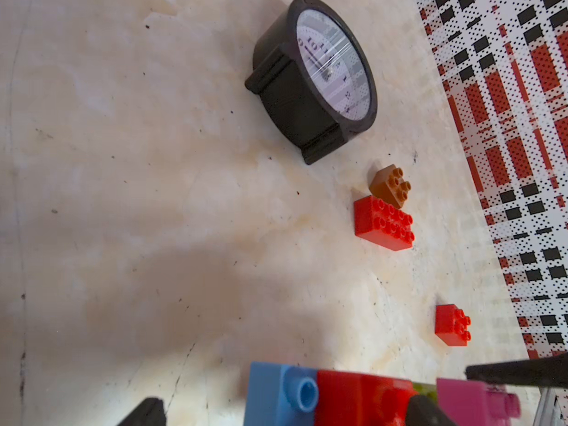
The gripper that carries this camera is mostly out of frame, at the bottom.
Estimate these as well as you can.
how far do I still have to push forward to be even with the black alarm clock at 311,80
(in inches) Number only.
6.9
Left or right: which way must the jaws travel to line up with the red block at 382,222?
right
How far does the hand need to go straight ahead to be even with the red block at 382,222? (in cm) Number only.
18.4
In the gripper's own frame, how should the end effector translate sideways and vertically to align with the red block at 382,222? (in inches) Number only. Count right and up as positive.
(3.4, -1.0)
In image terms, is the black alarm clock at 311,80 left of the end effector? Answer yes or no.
No.
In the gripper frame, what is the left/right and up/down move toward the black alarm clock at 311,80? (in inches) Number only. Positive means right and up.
(0.8, 3.2)
